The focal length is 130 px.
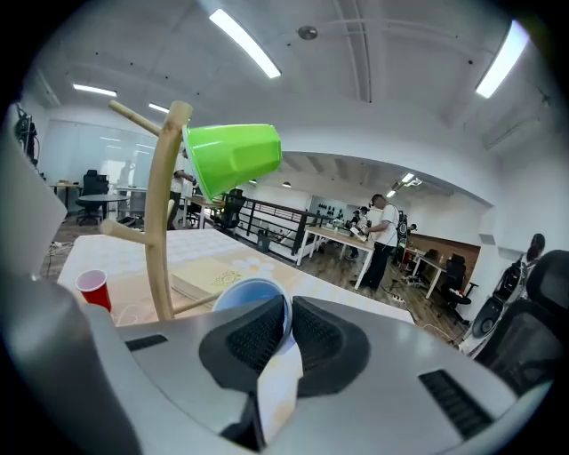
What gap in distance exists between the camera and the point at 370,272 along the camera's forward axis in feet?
6.606

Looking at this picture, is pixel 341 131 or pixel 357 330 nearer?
pixel 357 330

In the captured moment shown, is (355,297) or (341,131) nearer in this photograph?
(355,297)

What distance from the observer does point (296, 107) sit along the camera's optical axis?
2.483 metres

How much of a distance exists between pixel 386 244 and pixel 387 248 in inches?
2.46

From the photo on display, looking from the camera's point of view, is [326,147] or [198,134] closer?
[198,134]

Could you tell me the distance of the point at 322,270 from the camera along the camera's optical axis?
8.172 ft

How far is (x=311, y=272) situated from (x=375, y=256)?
44.42 inches

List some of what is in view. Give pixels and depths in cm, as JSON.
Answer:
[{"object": "tree", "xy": [163, 223], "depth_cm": 9.3}, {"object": "blue cup", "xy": [251, 296], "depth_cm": 12.6}]

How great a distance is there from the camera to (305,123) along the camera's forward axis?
2.482m

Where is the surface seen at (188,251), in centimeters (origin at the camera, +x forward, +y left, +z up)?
(48.7, 41.2, -8.9)

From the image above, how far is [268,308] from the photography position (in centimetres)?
8.6

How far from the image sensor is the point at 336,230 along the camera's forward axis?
2.535 metres

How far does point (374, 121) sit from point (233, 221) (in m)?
3.490

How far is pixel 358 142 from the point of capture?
2095 millimetres

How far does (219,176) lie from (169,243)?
2.072 ft

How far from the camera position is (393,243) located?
184.7 centimetres

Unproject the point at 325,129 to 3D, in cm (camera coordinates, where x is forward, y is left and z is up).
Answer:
(232.5, -78.8, 208.2)
